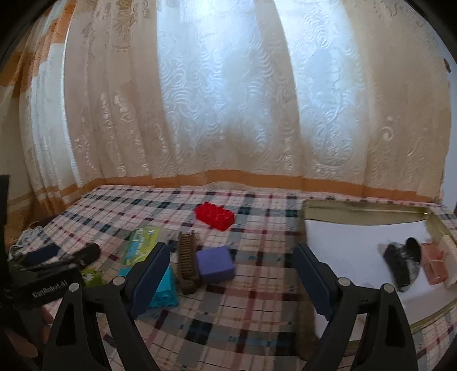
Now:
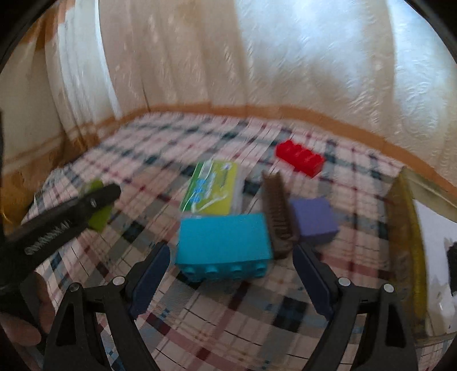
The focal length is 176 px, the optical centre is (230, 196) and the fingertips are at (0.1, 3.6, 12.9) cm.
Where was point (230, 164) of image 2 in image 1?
[155, 229]
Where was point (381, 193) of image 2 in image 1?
[294, 228]
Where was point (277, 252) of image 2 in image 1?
[184, 289]
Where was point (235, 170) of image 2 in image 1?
[156, 234]
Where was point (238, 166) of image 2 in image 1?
[161, 231]
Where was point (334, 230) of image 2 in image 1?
[231, 268]
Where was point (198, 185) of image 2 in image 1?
[131, 246]
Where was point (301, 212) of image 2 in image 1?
[201, 258]
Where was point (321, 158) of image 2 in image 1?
[231, 212]
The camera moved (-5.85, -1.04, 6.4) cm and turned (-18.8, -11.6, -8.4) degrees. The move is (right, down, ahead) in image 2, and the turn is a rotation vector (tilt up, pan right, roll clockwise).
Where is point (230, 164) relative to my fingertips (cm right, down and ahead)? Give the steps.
Match in image 1: (155, 229)
Lens distortion: too large to triangulate
Depth ~ 18.0 cm
Right of the camera = (x - centre x) * depth / focal length = (230 - 230) * 18.0 / 176 = 0.0 cm
Down from the camera = (y - centre y) * depth / focal length = (164 - 196) * 18.0 / 176 = -3.3 cm
Offset = (right, down, depth) - fingertips = (0.0, -3.3, 18.0) - (0.1, 3.6, 12.9) = (-0.1, -6.9, 5.1) cm
If I closed now, would that point be between the fingertips? no
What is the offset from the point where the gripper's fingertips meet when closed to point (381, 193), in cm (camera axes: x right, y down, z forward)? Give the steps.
Match in image 1: (294, 228)
Lens distortion: too large to triangulate
Depth ~ 17.3 cm
Right of the camera ~ 20.5 cm
Down from the camera ~ -0.5 cm
Offset = (right, down, depth) - fingertips = (20.5, -0.5, 17.3) - (0.1, 3.6, 12.9) = (20.4, -4.1, 4.4) cm
If I closed now, would that point be between the fingertips? no
